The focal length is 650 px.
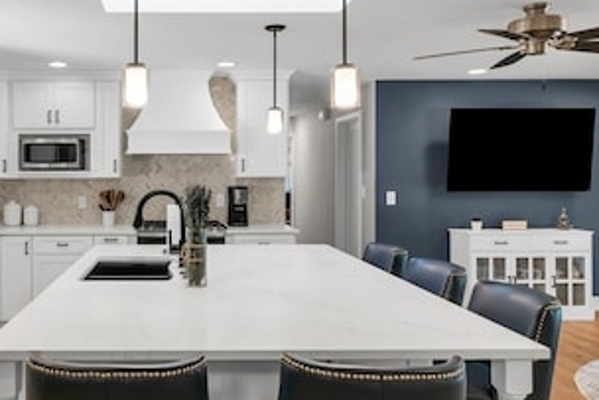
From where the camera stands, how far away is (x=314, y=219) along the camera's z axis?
371 inches

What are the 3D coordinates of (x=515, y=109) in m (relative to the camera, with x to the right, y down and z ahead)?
(2.08, -0.91, 6.90)

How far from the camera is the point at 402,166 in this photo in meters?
6.87

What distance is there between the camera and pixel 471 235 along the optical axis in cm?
660

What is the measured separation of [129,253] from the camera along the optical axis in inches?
141

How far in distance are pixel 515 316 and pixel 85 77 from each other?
4494 millimetres

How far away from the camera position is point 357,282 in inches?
113

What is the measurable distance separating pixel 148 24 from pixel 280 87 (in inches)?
87.6

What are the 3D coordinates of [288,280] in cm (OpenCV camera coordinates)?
(-6, 35, 287)

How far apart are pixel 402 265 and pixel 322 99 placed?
16.7 feet

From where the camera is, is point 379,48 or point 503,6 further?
point 379,48

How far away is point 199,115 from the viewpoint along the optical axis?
571 cm

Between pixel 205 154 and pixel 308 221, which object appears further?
pixel 308 221

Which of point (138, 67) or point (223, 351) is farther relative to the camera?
point (138, 67)

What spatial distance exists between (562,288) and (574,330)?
1.80 ft

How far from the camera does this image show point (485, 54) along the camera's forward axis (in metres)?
5.46

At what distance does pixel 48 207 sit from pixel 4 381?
15.2ft

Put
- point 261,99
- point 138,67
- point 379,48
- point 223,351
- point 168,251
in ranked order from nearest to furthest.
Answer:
point 223,351
point 138,67
point 168,251
point 379,48
point 261,99

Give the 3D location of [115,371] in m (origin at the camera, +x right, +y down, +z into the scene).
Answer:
(-0.44, 0.41, 1.51)

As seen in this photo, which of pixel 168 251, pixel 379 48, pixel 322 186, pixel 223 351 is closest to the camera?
pixel 223 351

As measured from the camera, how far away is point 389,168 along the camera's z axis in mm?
6841

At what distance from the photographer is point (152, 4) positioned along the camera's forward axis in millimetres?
3719

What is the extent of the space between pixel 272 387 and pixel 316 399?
586 mm
